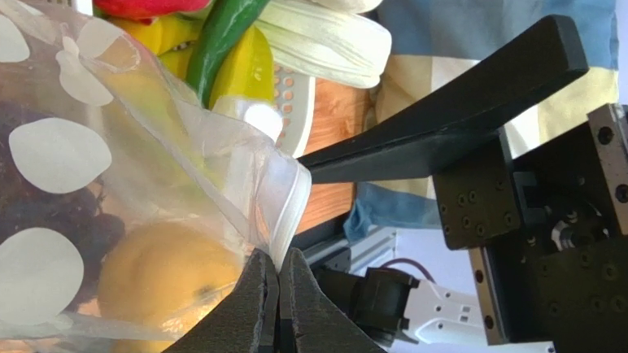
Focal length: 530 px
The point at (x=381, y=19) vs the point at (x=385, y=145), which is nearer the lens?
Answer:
The point at (x=385, y=145)
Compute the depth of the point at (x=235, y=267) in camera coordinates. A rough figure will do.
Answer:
Approx. 152 mm
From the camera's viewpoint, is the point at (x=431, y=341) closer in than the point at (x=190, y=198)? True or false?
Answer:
False
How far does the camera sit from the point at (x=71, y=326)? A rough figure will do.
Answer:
Approx. 151 mm
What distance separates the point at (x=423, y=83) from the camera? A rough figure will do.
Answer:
Approx. 706 mm
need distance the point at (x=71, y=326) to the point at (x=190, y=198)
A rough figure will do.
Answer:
Approx. 52 mm
